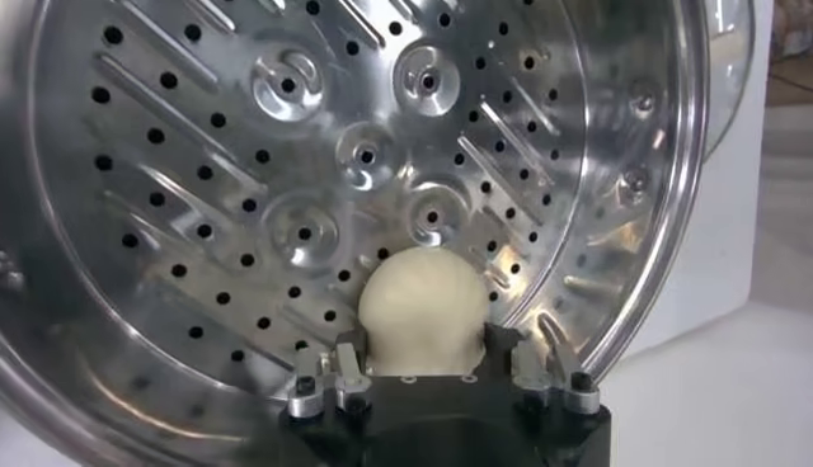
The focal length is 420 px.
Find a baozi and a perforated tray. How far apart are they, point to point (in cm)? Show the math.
Baozi: at (423, 309), depth ≈ 22.9 cm
Perforated tray: at (316, 166), depth ≈ 21.1 cm
Difference in the image plane ≈ 9.2 cm
Depth difference = 22.9 - 21.1 = 1.8 cm
Total distance = sqrt(difference in the image plane^2 + depth difference^2) = sqrt(9.2^2 + 1.8^2) = 9.4 cm
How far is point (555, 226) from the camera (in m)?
0.268
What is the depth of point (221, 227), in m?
0.204
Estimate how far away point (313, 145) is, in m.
0.208
